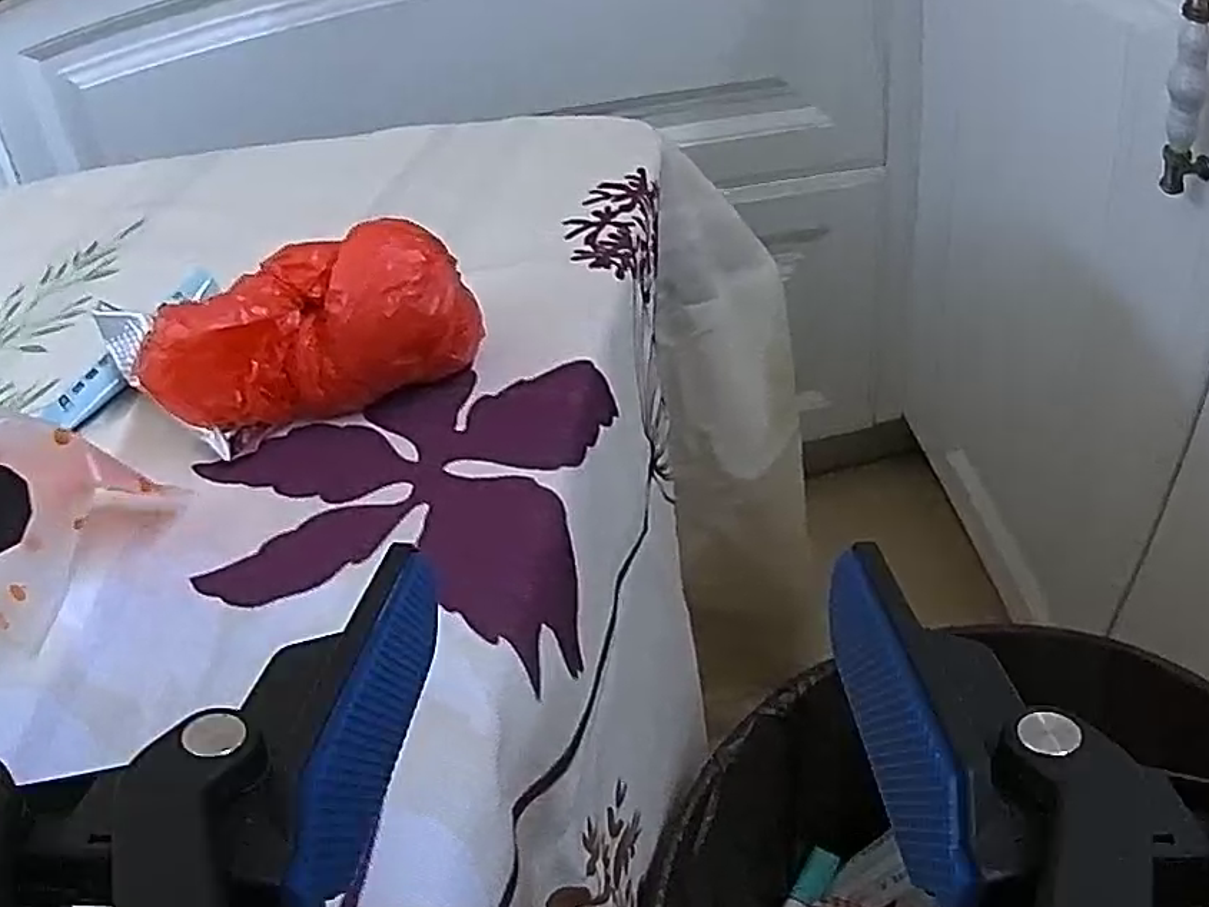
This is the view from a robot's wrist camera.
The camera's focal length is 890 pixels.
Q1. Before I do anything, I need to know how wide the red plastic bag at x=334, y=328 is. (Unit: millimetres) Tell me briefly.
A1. Around 45 mm across.

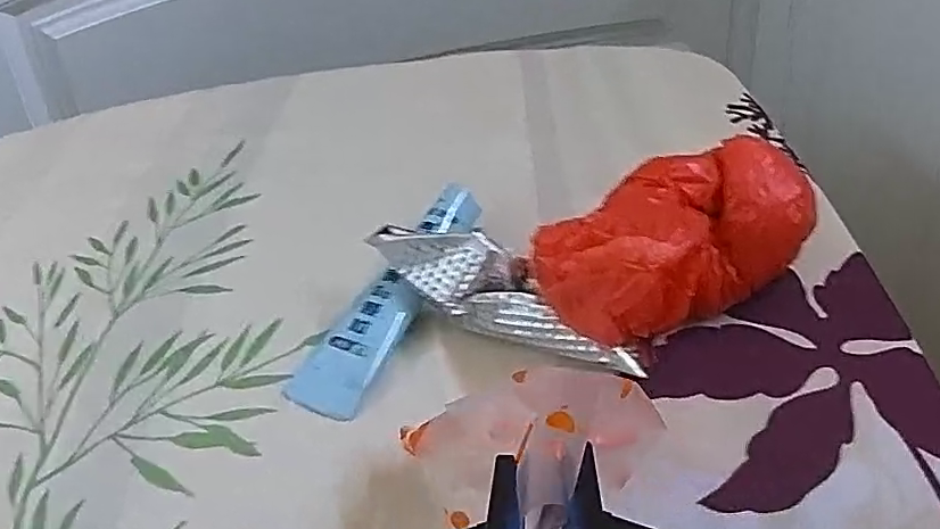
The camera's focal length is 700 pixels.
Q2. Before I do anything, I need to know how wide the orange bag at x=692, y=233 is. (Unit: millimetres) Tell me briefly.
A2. Around 46 mm across.

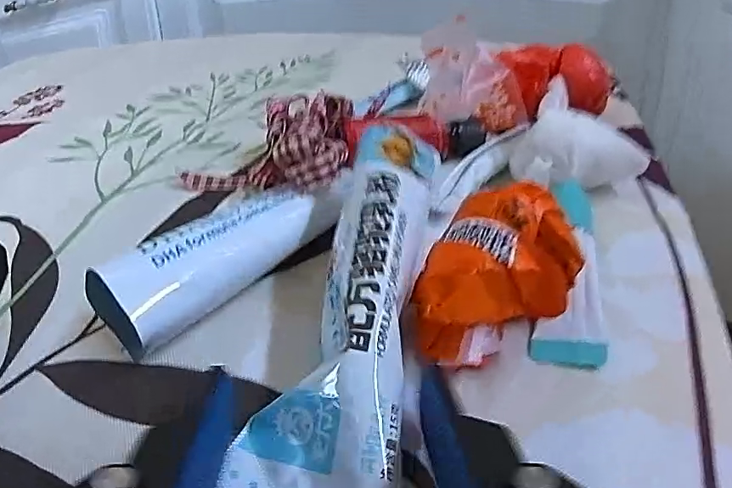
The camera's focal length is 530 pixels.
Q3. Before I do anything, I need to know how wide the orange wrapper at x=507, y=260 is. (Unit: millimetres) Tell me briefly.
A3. Around 33 mm across.

